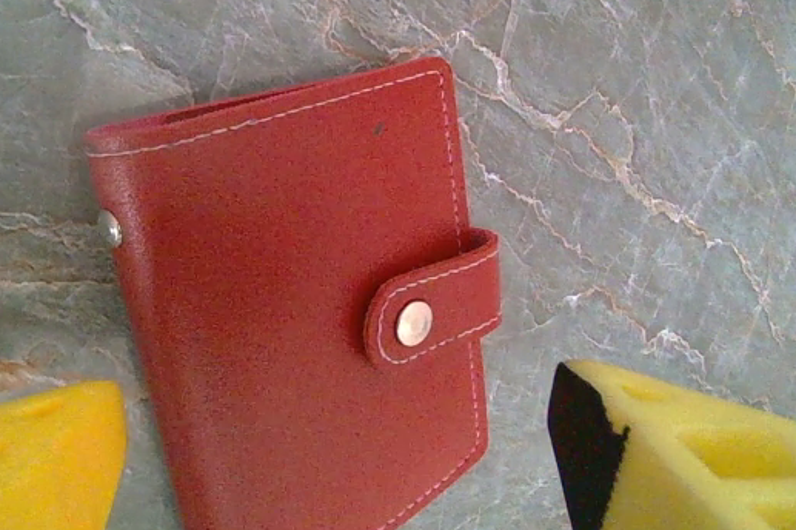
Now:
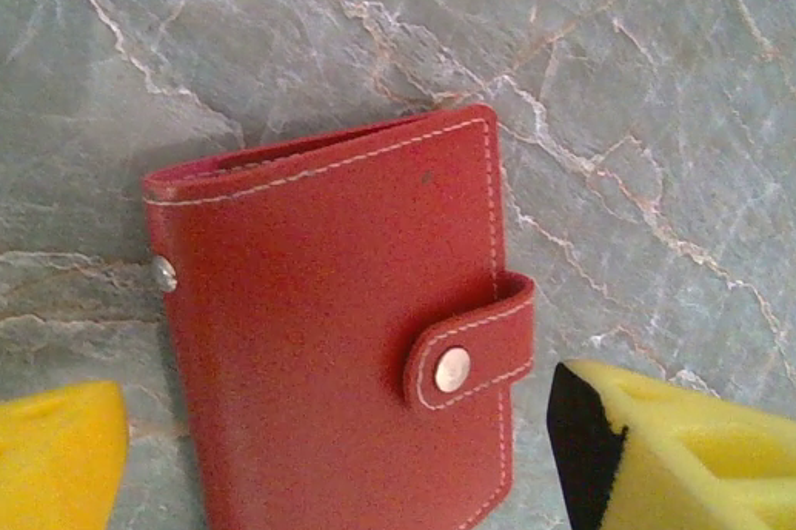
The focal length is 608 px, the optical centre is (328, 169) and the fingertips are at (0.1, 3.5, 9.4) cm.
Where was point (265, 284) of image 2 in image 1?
[218, 236]
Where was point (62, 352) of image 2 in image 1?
[14, 313]
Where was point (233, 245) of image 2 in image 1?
[180, 196]
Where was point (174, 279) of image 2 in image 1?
[121, 233]
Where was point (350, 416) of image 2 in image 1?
[312, 372]
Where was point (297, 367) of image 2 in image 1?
[256, 322]
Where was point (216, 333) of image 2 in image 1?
[168, 287]
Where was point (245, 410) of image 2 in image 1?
[205, 368]
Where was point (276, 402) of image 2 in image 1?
[236, 359]
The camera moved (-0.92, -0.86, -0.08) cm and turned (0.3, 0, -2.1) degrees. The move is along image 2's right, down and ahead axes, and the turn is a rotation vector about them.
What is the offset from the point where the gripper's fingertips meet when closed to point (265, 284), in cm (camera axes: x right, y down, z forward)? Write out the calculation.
In image 1: (218, 236)
Lens distortion: small
With the camera's turn undone = (218, 236) rotated by (-0.3, 0, 2.1) degrees = (215, 235)
Parallax in x = 215 - 265 = -50 px
Pixels from centre = 215 - 328 = -113 px
Depth = (focal length * move right - pixels from centre * move ahead) / parallax = (608 * (-0.92) - (-113) * (-0.08)) / (-50) = (-559.36 - 9.04) / (-50) = -568.4 / (-50) = 11.4 cm
Right of the camera = (x - centre x) * depth / focal length = (265 - 328) * 11.4 / 608 = -1.2 cm
Down from the camera = (y - centre y) * depth / focal length = (284 - 169) * 11.4 / 608 = 2.2 cm
From the fingertips = (right, down, depth) - fingertips = (-1.2, 2.2, 11.4) - (0.1, 3.5, 9.4) = (-1.3, -1.3, 2.0) cm
If I closed now, would that point be between the fingertips? no
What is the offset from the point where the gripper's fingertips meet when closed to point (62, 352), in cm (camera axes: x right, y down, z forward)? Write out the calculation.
In image 1: (14, 313)
Lens distortion: small
With the camera's turn undone = (14, 313) rotated by (-0.3, 0, 2.1) degrees = (8, 305)
Parallax in x = 8 - 62 = -54 px
Pixels from centre = 8 - 328 = -320 px
Depth = (focal length * move right - pixels from centre * move ahead) / parallax = (608 * (-0.92) - (-320) * (-0.08)) / (-54) = (-559.36 - 25.6) / (-54) = -584.96 / (-54) = 10.8 cm
Right of the camera = (x - centre x) * depth / focal length = (62 - 328) * 10.8 / 608 = -4.7 cm
Down from the camera = (y - centre y) * depth / focal length = (352 - 169) * 10.8 / 608 = 3.3 cm
From the fingertips = (right, down, depth) - fingertips = (-4.7, 3.3, 10.8) - (0.1, 3.5, 9.4) = (-4.8, -0.2, 1.4) cm
If I closed now, would that point be between the fingertips? maybe
